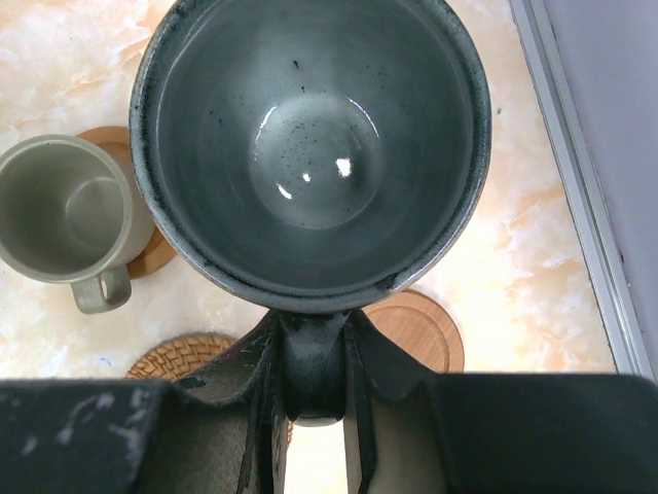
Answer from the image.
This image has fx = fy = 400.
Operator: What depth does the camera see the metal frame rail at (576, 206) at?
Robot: About 10 inches
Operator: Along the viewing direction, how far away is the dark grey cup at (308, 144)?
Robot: About 5 inches
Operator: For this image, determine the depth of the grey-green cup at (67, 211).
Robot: About 9 inches
